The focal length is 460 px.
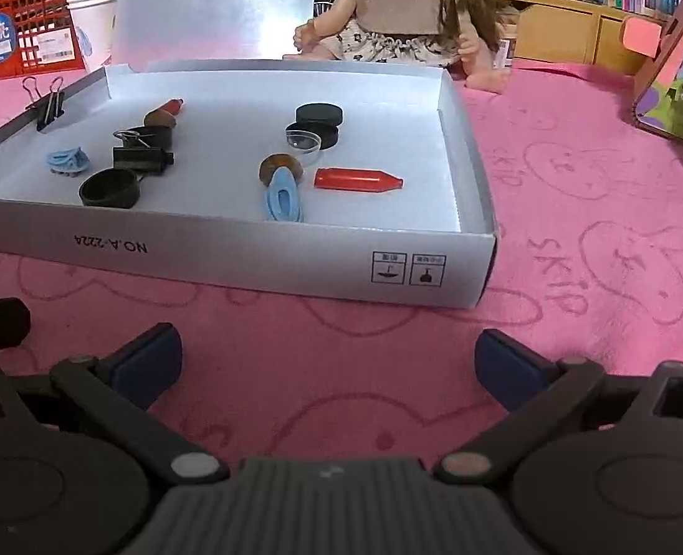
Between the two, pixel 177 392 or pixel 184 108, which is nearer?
pixel 177 392

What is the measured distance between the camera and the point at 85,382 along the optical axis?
7.7cm

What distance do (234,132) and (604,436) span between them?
0.952 feet

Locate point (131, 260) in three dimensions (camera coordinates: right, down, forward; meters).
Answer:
(-0.088, -0.006, 0.180)

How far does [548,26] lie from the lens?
45.0 centimetres

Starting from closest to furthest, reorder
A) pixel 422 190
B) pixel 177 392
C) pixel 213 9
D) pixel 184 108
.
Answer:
pixel 177 392
pixel 422 190
pixel 184 108
pixel 213 9

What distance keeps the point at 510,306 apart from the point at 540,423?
12.1cm

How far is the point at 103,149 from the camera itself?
281mm

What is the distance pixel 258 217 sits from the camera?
0.736ft

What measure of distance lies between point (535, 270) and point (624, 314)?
47 millimetres

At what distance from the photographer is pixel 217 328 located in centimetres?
17.0

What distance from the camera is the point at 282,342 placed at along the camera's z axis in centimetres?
16.7

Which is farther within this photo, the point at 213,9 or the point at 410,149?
the point at 213,9

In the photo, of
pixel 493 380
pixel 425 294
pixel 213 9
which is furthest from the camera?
pixel 213 9

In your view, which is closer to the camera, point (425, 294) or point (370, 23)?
point (425, 294)

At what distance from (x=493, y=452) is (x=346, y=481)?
2.3 centimetres

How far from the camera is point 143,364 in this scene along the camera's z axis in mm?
108

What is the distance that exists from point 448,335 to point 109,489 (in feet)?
0.461

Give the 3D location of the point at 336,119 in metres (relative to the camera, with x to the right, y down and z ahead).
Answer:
(-0.003, -0.108, 0.308)

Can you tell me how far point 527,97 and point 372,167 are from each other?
0.229 metres

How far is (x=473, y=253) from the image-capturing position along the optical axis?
0.159 meters

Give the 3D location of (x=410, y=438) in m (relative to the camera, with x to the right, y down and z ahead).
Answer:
(0.022, 0.051, 0.140)

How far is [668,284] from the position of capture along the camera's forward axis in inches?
7.52
